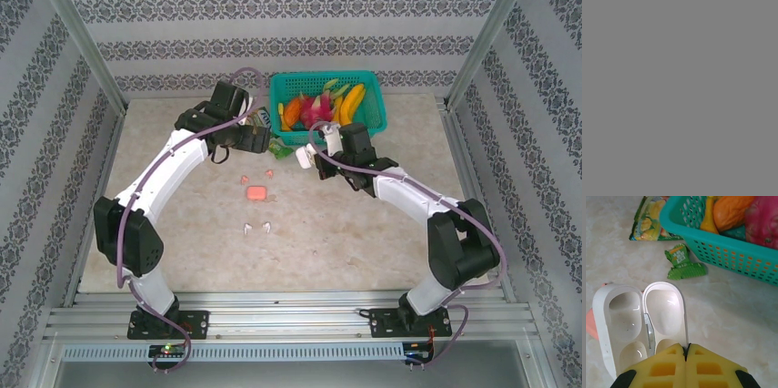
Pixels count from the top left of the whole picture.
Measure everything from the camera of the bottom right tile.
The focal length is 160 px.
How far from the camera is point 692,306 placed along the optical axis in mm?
256

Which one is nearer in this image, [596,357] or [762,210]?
[762,210]

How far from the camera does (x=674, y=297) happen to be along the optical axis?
0.084m

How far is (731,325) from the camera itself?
0.756ft

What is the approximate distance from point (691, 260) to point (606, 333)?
0.239 meters

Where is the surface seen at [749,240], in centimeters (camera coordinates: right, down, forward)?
(10.1, -7.7, 23.3)

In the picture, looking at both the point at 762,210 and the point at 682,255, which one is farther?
the point at 682,255

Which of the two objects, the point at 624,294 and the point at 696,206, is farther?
the point at 696,206

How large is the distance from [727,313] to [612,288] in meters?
0.194

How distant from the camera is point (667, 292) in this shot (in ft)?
0.278

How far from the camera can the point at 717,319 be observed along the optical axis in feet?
0.783

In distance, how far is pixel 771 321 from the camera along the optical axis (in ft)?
0.729

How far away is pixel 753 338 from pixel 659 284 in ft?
0.621

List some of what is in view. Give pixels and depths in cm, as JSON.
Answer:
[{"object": "white case", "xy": [642, 316], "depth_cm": 8.9}]

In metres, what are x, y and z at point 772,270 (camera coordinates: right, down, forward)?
(0.114, -0.026, 0.193)

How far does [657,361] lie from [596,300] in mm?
44

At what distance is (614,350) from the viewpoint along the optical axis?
0.254ft

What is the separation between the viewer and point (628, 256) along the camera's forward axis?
0.330 m
